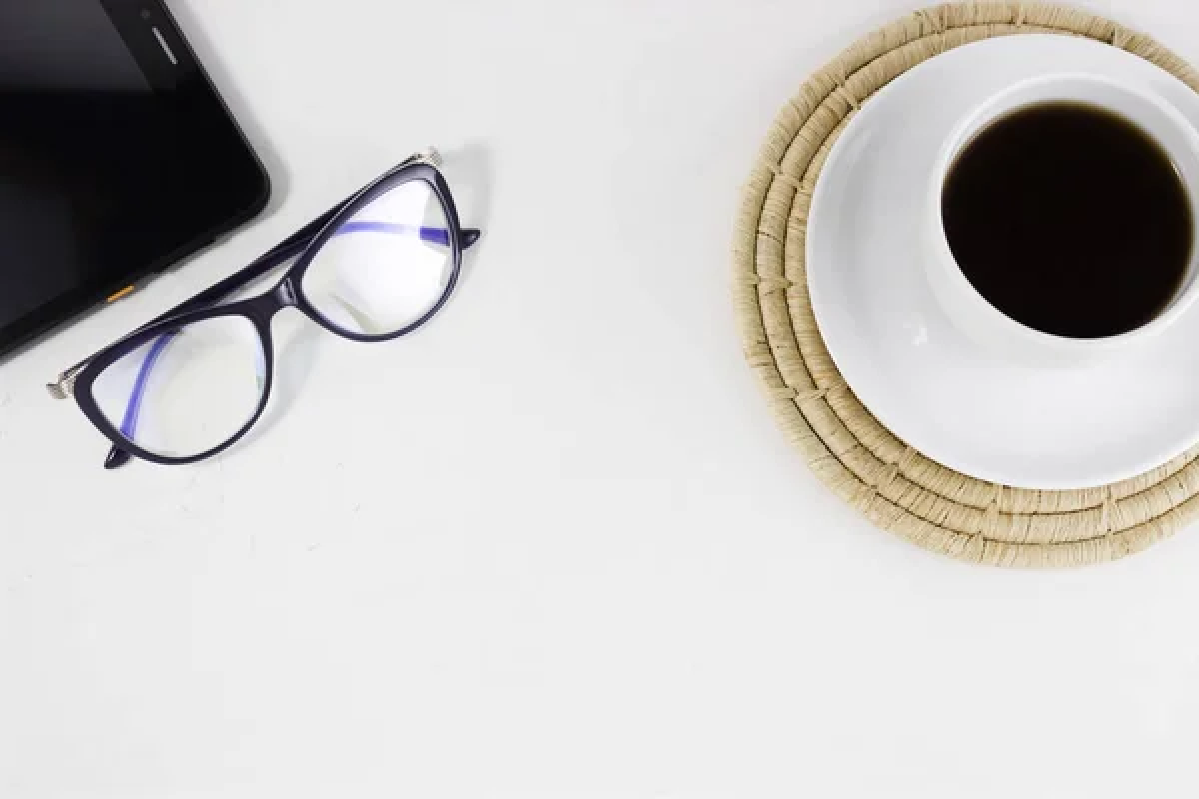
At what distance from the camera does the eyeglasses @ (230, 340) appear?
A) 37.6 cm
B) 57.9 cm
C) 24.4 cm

B

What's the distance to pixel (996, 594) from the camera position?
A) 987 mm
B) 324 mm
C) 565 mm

C

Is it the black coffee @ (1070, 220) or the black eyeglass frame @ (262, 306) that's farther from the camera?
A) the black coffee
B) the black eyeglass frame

B

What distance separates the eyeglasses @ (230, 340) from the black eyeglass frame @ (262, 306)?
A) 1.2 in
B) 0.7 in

B

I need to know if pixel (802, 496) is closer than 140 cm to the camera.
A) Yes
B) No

A

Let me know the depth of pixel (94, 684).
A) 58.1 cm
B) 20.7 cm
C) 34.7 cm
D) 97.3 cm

A

